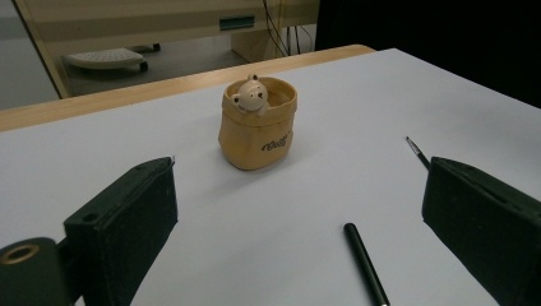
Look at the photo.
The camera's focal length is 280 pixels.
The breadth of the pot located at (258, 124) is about 2.9 inches.
